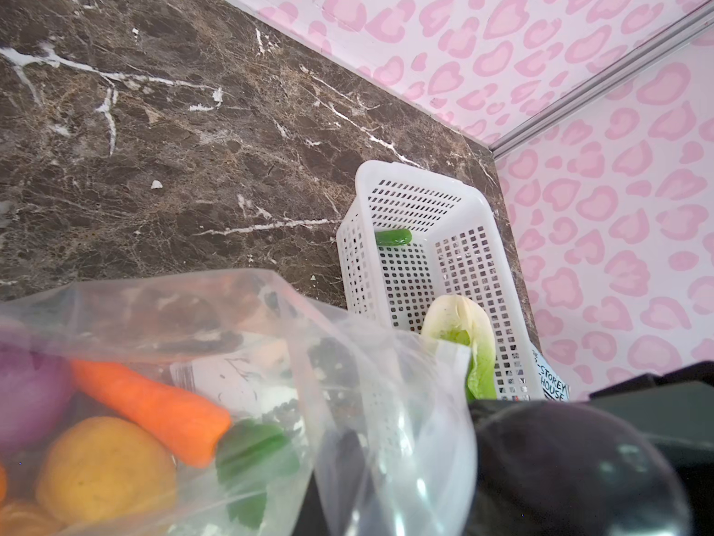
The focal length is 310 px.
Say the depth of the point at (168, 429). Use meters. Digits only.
0.19
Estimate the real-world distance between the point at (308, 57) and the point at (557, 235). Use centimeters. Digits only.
66
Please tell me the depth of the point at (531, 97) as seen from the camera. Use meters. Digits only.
0.73
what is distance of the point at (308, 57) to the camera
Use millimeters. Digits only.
491
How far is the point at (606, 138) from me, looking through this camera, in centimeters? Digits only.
70
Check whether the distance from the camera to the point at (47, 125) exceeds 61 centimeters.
No.
